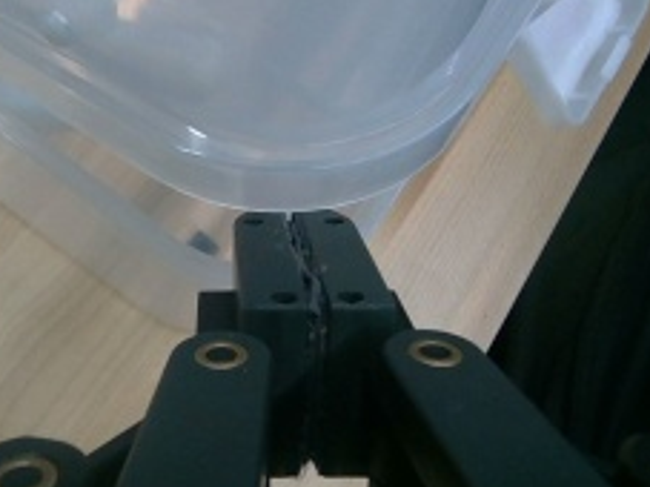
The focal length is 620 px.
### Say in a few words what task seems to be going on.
Possibly handling a plastic container or its lid.

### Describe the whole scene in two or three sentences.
A black gripper with its two jaws closed points towards a translucent plastic container with a rounded rim. The container rests on a pale wood-grain surface, and a whitish translucent plastic piece sticks out at the upper right. The area beyond the edge of the surface on the right is very dark.

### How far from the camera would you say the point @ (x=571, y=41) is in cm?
About 22.6 cm

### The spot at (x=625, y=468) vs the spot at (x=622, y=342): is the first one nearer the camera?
Yes

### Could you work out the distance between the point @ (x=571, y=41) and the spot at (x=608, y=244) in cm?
About 14.4 cm

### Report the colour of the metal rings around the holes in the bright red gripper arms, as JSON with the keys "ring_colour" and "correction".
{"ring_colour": "brass", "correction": "The gripper arms are black, not bright red."}

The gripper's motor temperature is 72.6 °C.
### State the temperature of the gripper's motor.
72.6 °C

